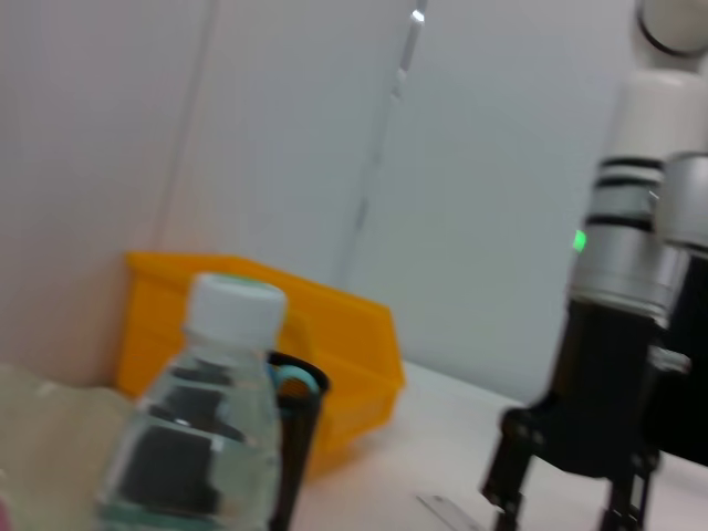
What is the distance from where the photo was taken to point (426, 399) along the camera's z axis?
765 millimetres

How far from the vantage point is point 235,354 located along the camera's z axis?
22.1 cm

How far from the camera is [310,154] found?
0.775 m

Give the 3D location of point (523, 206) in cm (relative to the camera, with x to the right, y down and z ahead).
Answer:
(23.0, -8.0, 87.2)

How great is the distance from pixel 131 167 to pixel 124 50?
3.52 inches

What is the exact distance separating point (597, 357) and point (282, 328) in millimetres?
226

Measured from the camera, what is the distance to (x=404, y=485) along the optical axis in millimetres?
527

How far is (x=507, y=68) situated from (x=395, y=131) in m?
0.164

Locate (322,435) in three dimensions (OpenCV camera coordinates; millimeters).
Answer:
(-16, 118, 473)

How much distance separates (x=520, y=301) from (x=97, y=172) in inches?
22.38

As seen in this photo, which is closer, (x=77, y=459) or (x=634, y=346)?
(x=634, y=346)

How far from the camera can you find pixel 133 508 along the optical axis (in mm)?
215

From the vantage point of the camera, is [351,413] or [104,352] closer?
[351,413]

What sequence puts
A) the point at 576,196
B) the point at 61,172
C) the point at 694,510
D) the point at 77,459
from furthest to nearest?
the point at 576,196 → the point at 694,510 → the point at 61,172 → the point at 77,459

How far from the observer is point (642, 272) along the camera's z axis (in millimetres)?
352

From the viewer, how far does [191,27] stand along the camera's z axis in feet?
1.806

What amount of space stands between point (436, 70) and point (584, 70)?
186mm

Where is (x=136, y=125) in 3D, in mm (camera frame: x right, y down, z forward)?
(-163, -111, 529)

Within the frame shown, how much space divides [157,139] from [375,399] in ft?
0.904

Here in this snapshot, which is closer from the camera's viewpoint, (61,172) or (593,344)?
(593,344)

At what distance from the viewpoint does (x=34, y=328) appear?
1.637ft

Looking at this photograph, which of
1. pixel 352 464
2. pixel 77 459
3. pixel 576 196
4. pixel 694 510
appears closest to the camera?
pixel 77 459

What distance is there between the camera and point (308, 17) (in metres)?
0.690
